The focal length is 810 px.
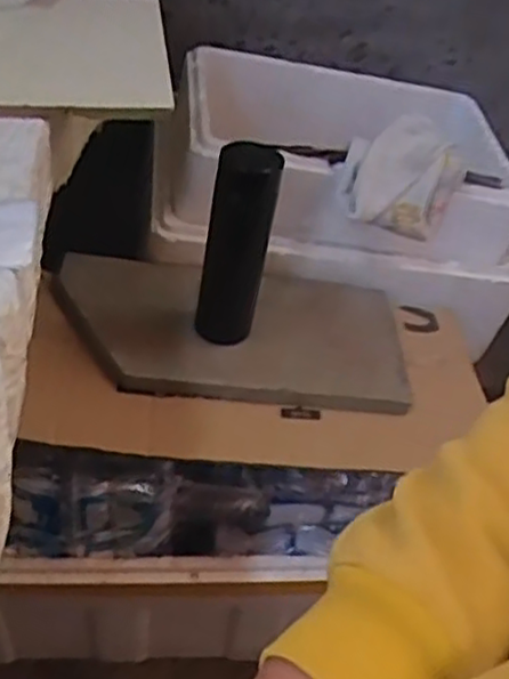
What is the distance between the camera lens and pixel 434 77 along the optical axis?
112.7 cm

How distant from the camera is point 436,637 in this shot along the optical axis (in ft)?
0.99

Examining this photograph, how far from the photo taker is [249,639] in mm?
940

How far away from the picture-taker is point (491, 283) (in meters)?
1.01

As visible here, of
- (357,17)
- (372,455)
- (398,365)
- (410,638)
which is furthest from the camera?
(357,17)

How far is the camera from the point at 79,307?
87.1cm

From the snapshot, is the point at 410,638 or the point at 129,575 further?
the point at 129,575

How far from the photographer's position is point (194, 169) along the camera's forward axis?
933 mm

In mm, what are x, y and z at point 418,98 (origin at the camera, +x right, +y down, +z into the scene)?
(223, -328, 1109)

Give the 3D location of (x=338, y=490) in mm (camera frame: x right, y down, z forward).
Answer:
(93, 167, 892)

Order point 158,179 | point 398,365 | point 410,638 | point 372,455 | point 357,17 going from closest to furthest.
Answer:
1. point 410,638
2. point 372,455
3. point 398,365
4. point 158,179
5. point 357,17

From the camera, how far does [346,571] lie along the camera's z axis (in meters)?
0.34

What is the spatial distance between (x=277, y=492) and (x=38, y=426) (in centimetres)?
29.1

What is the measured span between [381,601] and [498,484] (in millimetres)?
72

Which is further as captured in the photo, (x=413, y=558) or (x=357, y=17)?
(x=357, y=17)

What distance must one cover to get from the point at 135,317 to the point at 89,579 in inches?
10.90

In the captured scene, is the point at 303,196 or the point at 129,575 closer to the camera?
the point at 129,575

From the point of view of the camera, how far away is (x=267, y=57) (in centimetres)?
106.8

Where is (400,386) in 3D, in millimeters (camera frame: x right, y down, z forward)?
(154, 50, 860)

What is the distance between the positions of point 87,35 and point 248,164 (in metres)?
0.20

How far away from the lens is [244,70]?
1090 millimetres

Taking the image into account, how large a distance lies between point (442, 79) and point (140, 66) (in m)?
0.54

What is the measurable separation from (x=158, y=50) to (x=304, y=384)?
14.13 inches
